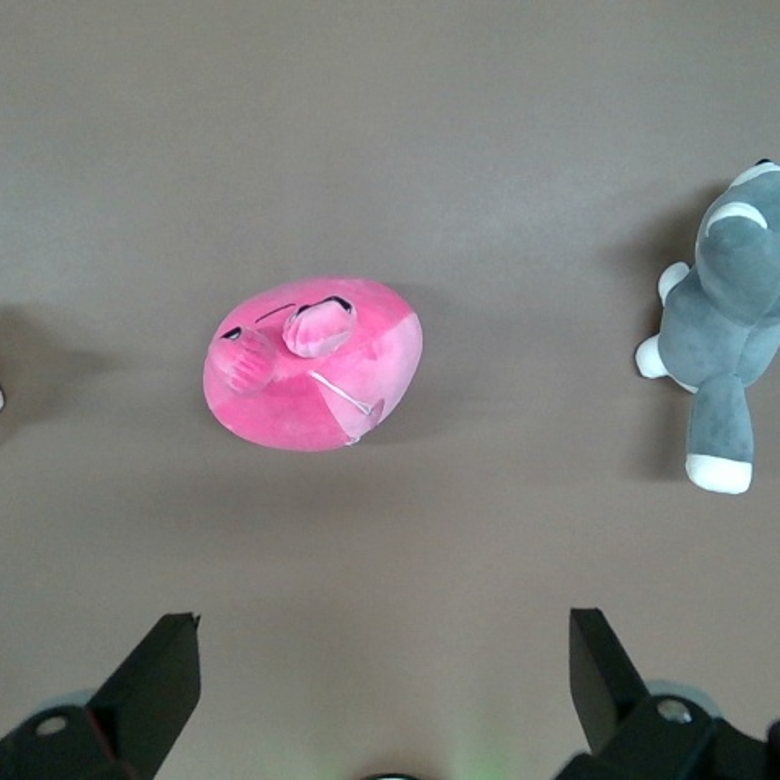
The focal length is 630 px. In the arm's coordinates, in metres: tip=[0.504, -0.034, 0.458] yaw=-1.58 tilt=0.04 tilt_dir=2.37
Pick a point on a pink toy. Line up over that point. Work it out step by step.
Pink toy: at (312, 361)
Where the gripper would land: (423, 385)
Gap right in the image ≈ -0.078 m
Gap up in the image ≈ 0.039 m
Image right, in the arm's axes = (cos(yaw), sin(yaw)) = (cos(-1.58), sin(-1.58)) = (-0.009, -1.000)
Image up, in the arm's axes = (-sin(yaw), cos(yaw)) = (1.000, -0.009)
Move = gap right × image right + gap up × image up = -0.078 × (-0.009, -1.000) + 0.039 × (1.000, -0.009) = (0.040, 0.078) m
New position = tip + move = (0.504, -0.034) + (0.040, 0.078) = (0.544, 0.044) m
Length of the move = √(0.040² + 0.078²) = 0.088 m
Lined up to begin with (within 0.02 m)? 0.088 ≥ 0.02, so no
